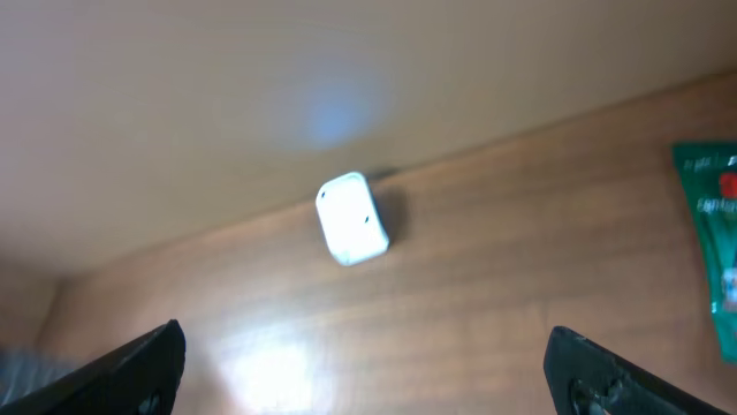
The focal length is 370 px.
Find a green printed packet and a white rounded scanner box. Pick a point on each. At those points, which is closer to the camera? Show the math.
Green printed packet: at (705, 160), depth ~ 51.1 cm
White rounded scanner box: at (357, 238), depth ~ 61.3 cm
Compare the depths: 51.1 < 61.3
Closer to the camera: green printed packet
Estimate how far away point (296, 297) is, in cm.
67.1
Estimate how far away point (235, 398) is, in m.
0.619
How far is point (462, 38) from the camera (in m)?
0.488
